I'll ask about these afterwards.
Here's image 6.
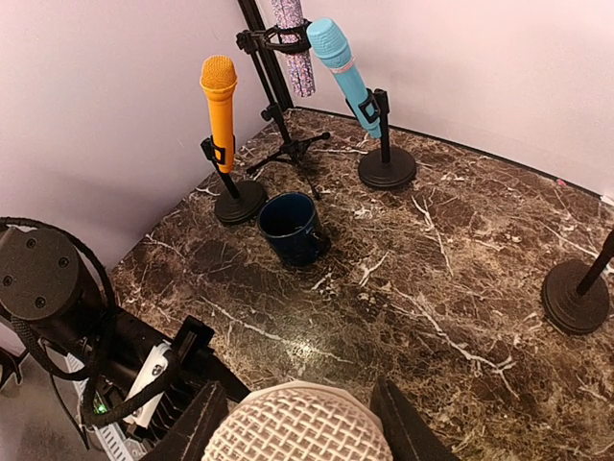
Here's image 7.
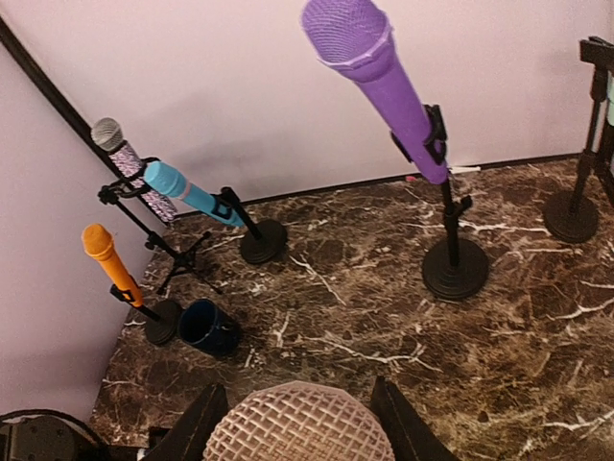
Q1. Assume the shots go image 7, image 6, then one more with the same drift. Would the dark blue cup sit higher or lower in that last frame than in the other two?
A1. Higher

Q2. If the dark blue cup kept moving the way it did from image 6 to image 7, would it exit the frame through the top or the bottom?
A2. The bottom

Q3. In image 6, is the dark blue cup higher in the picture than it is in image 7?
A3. Yes

